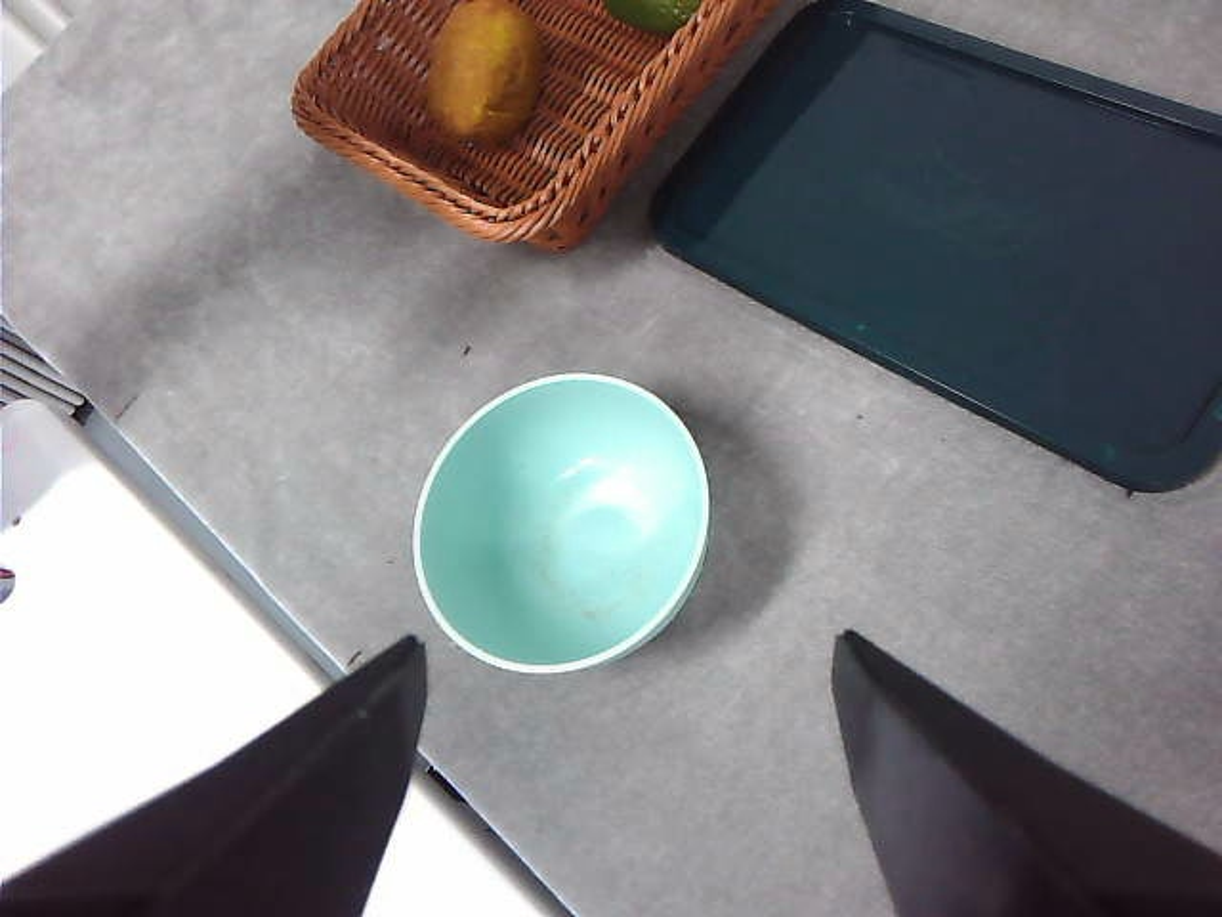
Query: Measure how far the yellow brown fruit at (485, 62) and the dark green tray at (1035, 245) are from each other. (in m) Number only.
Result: 0.270
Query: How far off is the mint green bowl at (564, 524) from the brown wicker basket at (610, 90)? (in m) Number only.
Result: 0.240
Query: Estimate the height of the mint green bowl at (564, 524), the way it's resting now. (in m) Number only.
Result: 0.058
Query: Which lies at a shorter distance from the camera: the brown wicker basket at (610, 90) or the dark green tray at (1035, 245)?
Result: dark green tray
